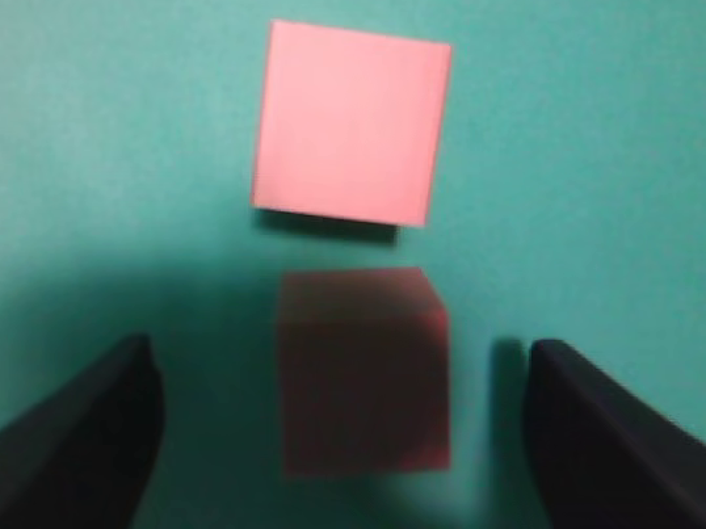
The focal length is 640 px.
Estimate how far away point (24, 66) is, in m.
0.131
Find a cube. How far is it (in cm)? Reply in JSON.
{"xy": [353, 101], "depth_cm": 10.9}
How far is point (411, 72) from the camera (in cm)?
10.7
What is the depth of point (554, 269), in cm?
14.3
